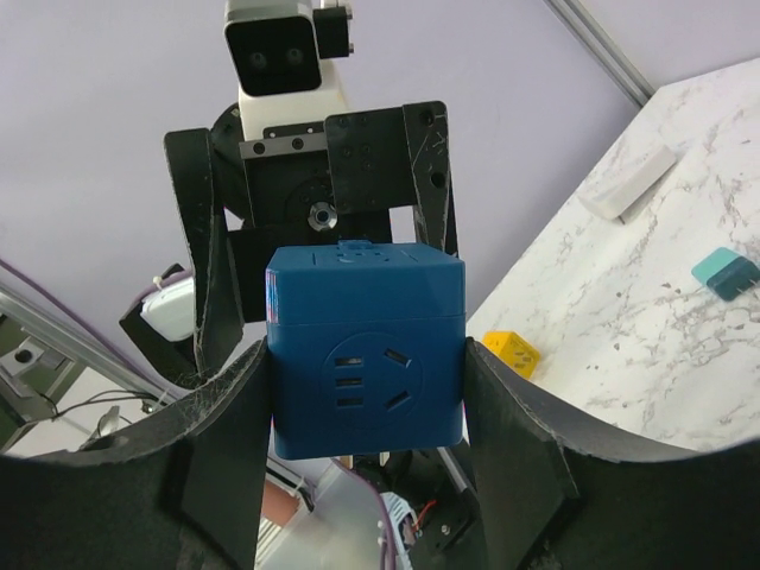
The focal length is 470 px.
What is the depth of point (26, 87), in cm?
71.6
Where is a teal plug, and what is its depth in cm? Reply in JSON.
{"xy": [724, 272], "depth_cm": 45.0}
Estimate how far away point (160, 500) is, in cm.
6.2
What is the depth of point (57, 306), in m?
0.788
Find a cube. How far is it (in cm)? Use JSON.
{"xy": [365, 317], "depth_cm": 13.2}
